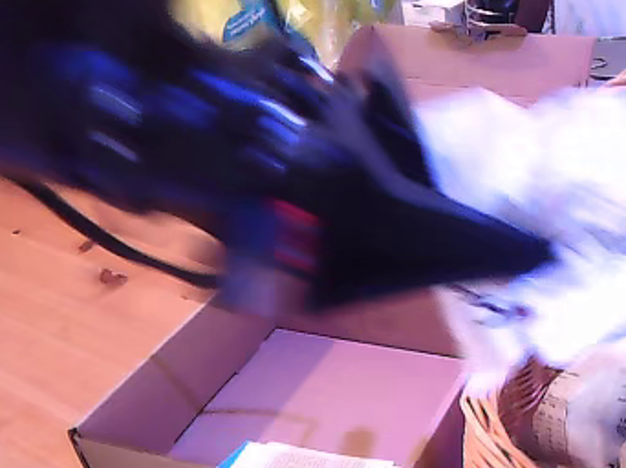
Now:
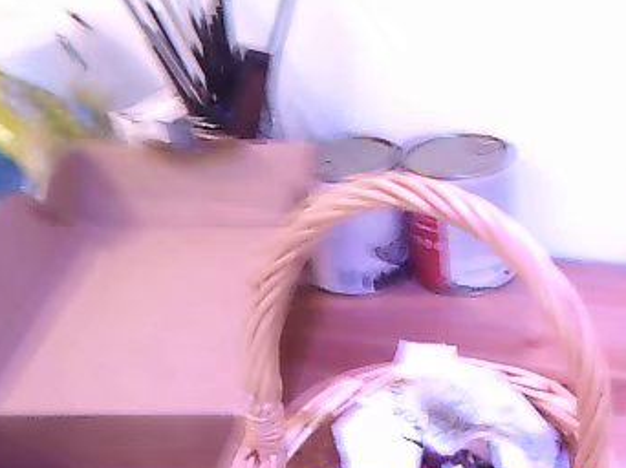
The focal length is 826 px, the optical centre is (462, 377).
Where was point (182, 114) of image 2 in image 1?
[466, 0]
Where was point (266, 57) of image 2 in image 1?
out of view
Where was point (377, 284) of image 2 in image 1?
hidden
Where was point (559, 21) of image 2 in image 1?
out of view
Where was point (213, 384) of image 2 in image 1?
hidden
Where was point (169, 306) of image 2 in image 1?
hidden
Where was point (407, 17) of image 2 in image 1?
out of view
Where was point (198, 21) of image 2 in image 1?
out of view
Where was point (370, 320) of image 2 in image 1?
hidden
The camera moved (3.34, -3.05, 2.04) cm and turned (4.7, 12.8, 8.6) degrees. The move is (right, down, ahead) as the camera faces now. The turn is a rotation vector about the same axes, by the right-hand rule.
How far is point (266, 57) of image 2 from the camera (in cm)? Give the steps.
In image 1: out of view, so can't triangulate
Depth by eye ≈ 65.8 cm
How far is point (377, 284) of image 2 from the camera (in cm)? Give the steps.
In image 1: hidden, so can't triangulate
Depth by eye ≈ 78.2 cm
